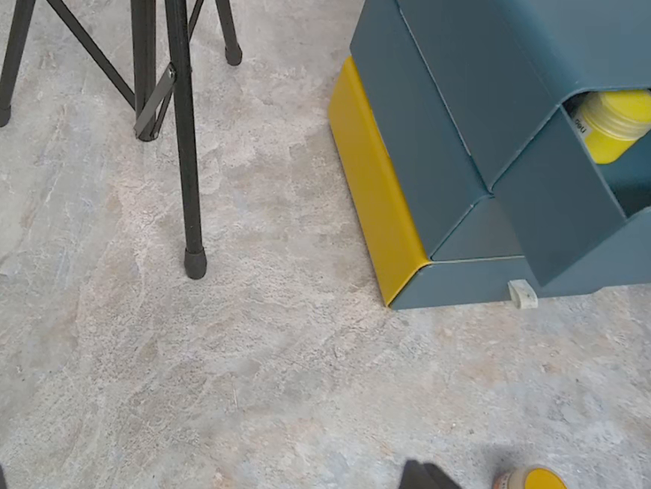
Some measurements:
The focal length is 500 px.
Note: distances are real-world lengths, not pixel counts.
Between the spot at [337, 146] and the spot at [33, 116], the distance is 11.3 inches.
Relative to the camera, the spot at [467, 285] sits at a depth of 15.9 inches.
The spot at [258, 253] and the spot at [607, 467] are 10.7 inches apart.
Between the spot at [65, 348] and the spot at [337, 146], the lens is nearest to the spot at [65, 348].
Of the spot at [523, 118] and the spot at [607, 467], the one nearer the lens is the spot at [523, 118].
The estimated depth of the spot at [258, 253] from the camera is 16.2 inches.
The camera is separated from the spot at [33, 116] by 16.2 inches.
